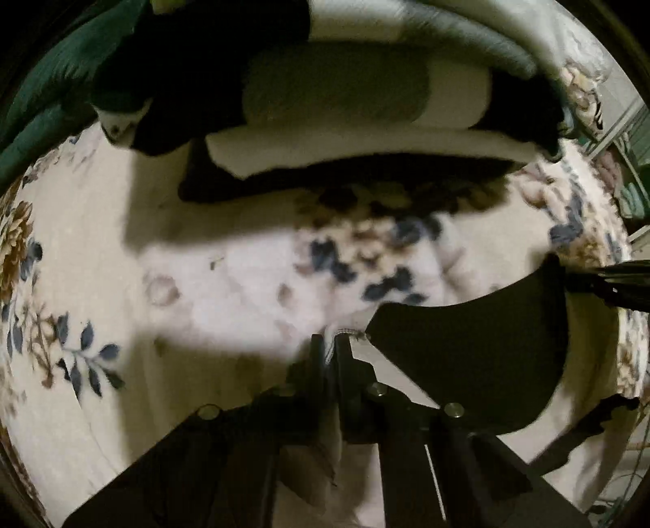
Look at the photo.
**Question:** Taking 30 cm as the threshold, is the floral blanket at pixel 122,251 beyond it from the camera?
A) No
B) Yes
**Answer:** A

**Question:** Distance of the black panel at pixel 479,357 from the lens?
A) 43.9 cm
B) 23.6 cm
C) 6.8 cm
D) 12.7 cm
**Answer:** D

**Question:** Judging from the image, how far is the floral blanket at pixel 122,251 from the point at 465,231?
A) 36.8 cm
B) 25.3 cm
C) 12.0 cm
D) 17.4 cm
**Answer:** B

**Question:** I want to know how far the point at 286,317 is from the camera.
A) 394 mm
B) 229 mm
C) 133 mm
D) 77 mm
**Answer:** C

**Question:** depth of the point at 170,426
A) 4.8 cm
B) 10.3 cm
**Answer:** B

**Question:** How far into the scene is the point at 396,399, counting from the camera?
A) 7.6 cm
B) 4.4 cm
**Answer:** A

